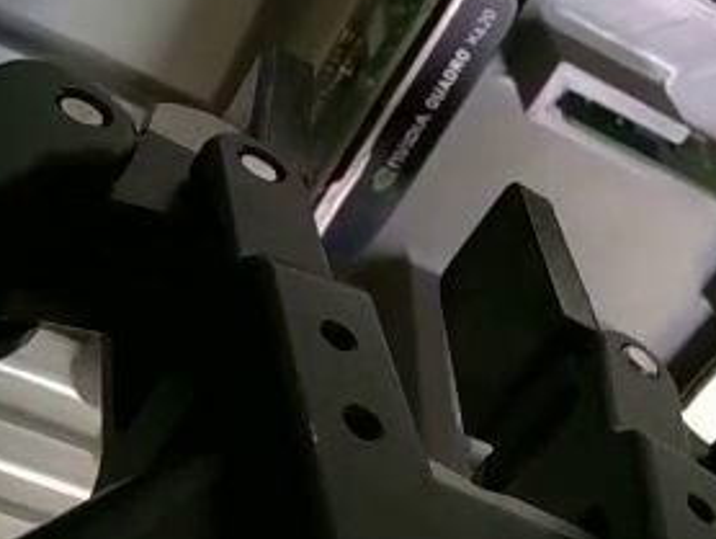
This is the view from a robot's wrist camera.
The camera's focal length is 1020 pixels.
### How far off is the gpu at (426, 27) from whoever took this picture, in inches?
6.3 inches

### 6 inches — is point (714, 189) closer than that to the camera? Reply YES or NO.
NO

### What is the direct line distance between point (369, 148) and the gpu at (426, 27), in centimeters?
2.3 centimeters

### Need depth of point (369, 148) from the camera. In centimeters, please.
17.0 centimeters

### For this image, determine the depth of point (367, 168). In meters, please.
0.172 meters

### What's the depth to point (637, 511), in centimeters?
9.2 centimeters

